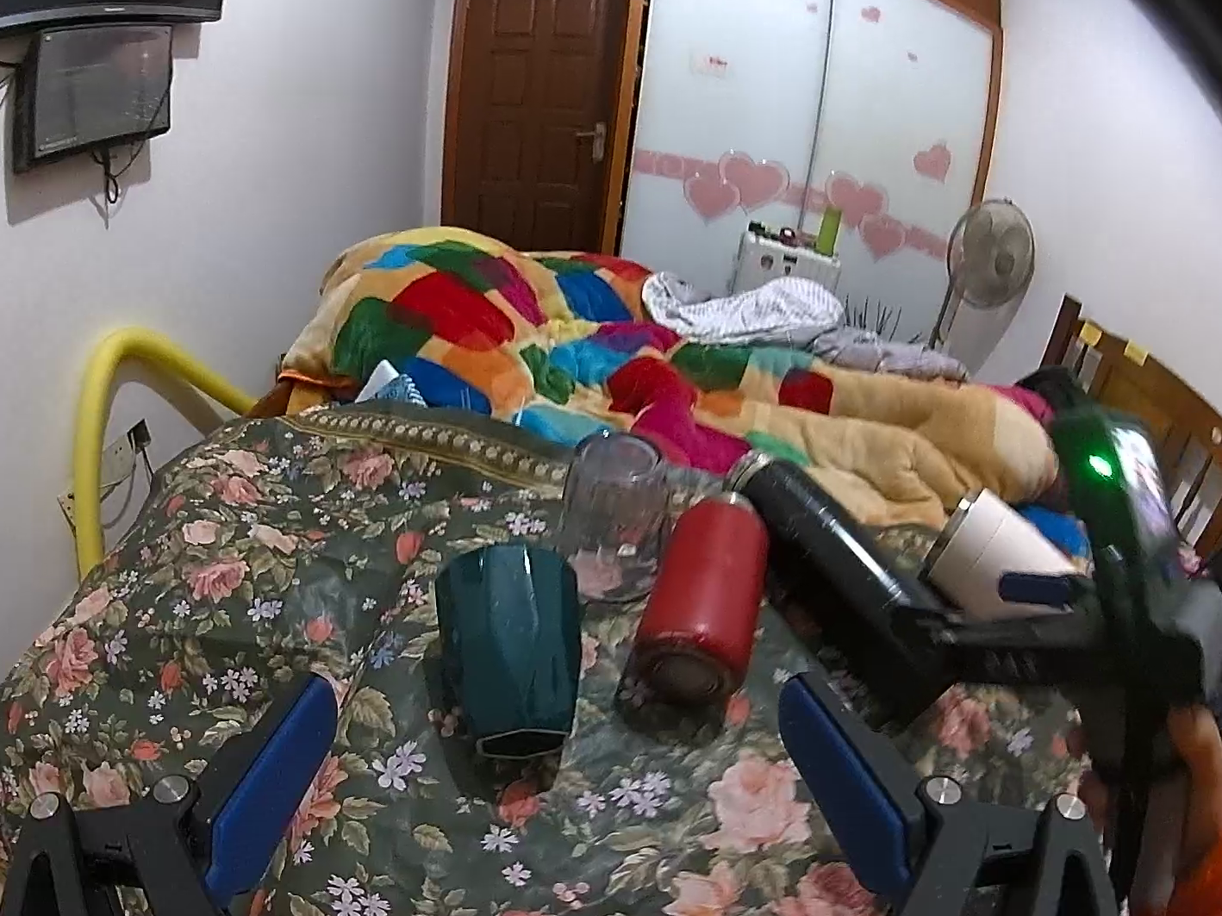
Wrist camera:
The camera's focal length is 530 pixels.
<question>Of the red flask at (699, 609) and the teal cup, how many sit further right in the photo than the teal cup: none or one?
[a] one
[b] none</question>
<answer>[a]</answer>
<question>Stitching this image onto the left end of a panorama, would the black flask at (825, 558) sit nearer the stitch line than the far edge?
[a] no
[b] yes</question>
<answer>[b]</answer>
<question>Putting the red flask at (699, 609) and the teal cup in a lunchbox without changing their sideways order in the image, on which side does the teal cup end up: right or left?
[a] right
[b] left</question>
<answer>[b]</answer>
